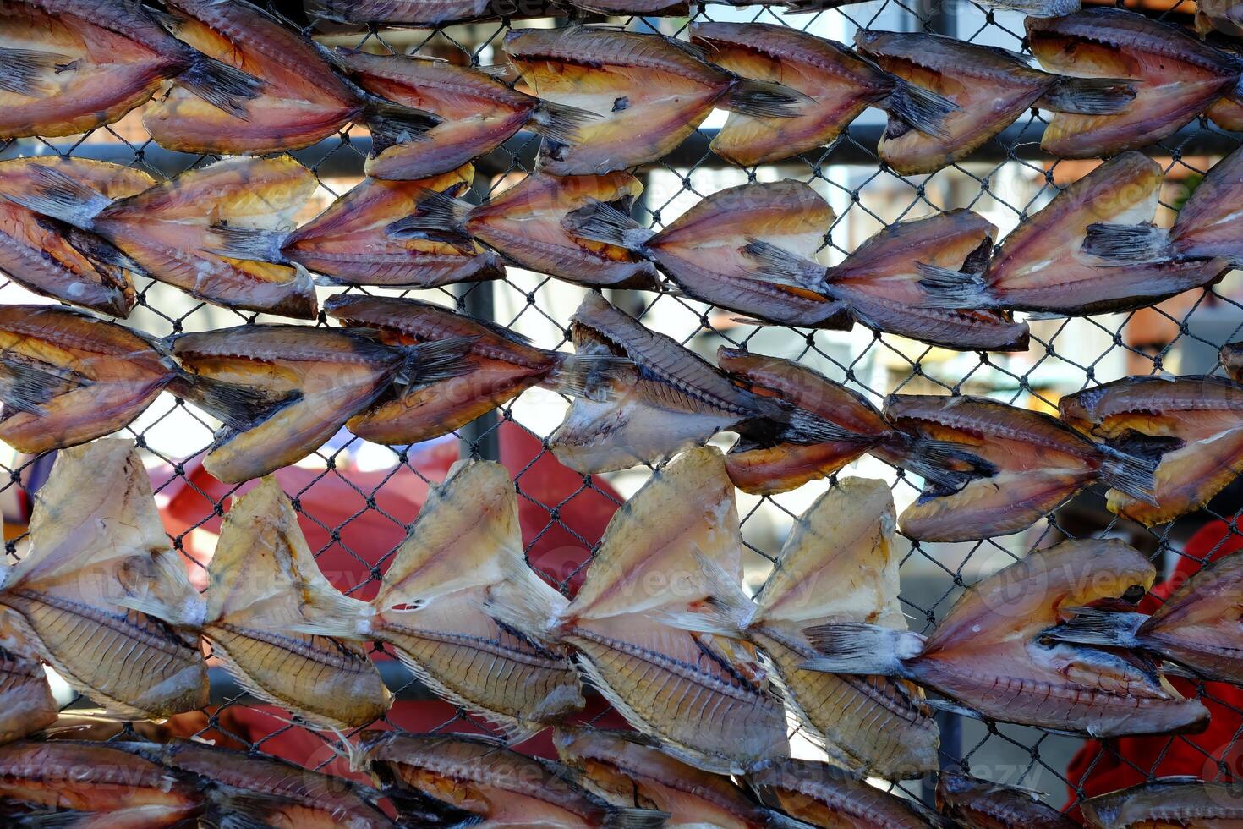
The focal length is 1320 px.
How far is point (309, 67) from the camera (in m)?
0.699
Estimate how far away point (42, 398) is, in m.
0.699
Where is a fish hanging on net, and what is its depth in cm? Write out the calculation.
Position in the image: (1025, 654)
Opposite edges: (808, 635), (1207, 710)
Size in the image = sqrt((1207 - 808)^2 + (710 - 635)^2) = 406 px
Physical size ≈ 22.0 cm
Distance = focal length * physical size / size in the image = 1320 * 22.0 / 406 = 71.5 cm
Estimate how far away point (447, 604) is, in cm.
71.4
